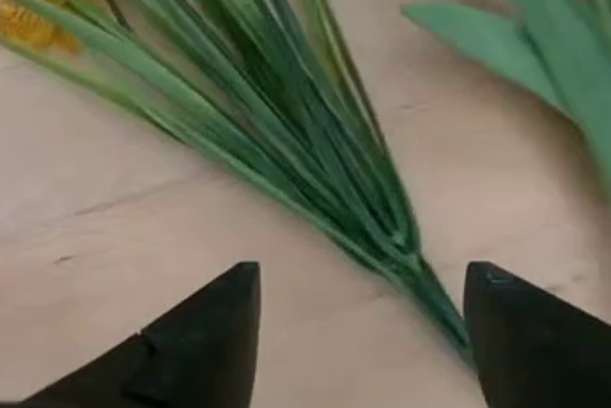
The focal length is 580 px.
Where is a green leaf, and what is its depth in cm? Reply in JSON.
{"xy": [486, 36], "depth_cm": 15.0}
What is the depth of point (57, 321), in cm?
15.0
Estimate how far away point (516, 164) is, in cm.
16.1
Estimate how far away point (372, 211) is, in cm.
15.3
